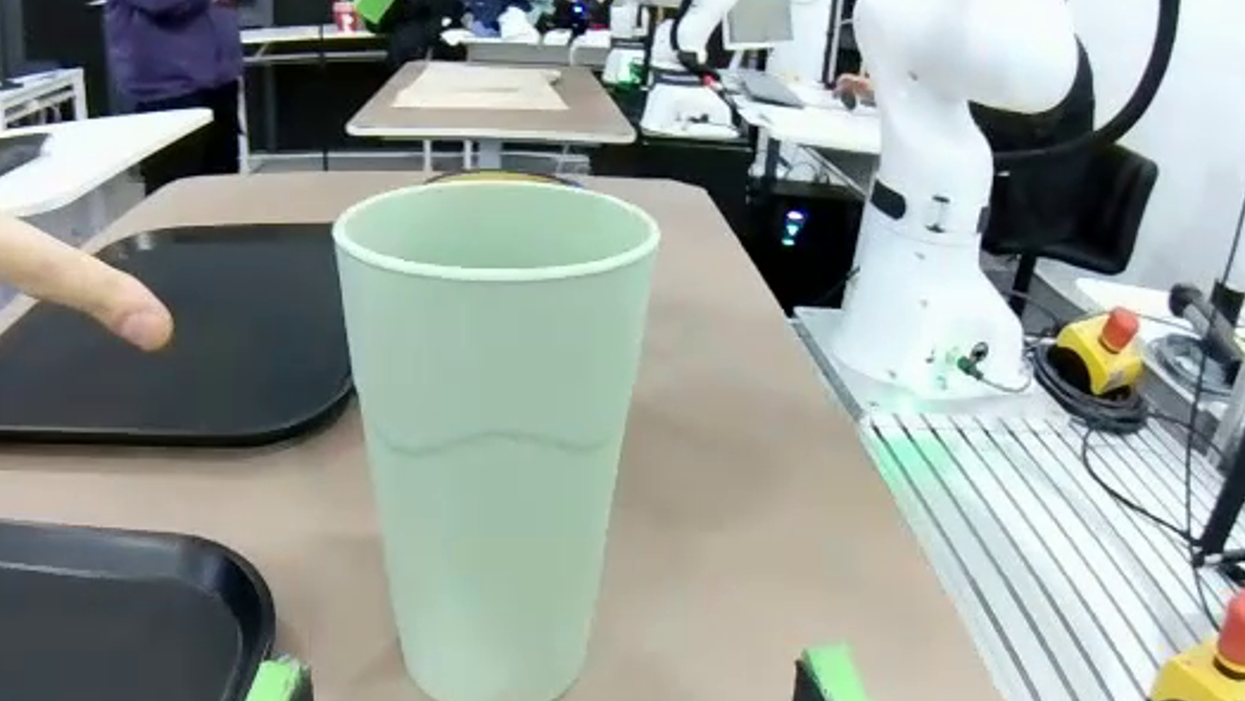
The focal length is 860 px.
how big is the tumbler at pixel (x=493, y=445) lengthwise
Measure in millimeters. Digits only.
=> 170
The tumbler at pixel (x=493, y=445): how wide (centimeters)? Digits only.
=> 7
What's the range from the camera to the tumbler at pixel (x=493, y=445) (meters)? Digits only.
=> 0.22
